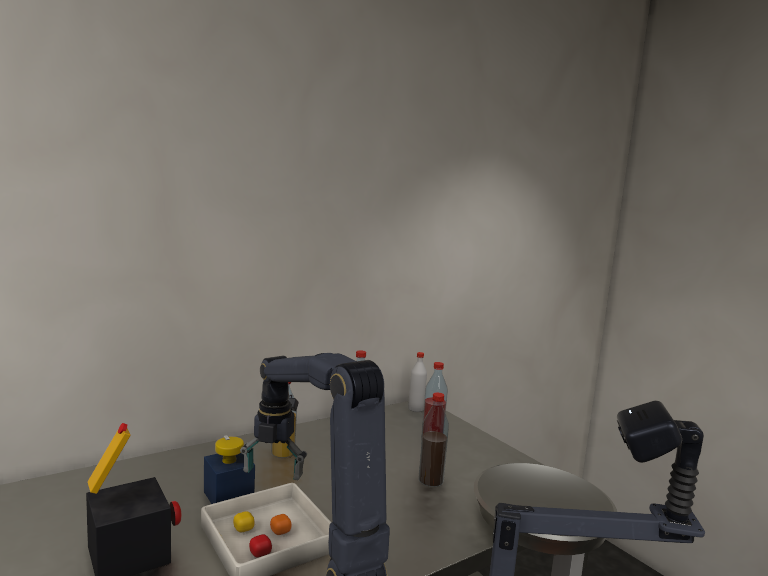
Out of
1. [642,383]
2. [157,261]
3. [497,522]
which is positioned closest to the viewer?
[497,522]

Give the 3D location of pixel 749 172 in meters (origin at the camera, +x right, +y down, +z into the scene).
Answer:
(1.519, -0.480, 2.301)

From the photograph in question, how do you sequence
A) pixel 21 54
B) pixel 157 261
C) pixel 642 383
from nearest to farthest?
pixel 21 54 → pixel 157 261 → pixel 642 383

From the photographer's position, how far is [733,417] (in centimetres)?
239.7

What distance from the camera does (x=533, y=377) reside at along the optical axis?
2639 mm

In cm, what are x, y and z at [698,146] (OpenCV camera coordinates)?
(139.8, -62.9, 246.3)

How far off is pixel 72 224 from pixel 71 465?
670 millimetres

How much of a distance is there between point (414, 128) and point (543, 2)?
2.689ft

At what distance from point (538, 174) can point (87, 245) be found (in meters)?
1.77

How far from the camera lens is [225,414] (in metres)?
1.77

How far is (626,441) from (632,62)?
2.41 metres

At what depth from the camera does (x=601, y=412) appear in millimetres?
2930

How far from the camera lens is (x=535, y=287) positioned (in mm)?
2525

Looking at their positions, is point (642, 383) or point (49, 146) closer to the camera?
point (49, 146)

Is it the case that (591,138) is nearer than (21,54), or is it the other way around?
(21,54)

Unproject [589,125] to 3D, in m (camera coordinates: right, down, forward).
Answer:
(0.938, -0.742, 2.528)

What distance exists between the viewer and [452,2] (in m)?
1.98

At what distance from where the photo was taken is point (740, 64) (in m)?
2.31

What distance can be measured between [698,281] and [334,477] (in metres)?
2.23

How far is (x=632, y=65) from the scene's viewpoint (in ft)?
8.61

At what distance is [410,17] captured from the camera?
6.196 feet

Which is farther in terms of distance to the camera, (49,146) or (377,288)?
(377,288)

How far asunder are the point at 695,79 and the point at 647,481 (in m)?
1.90
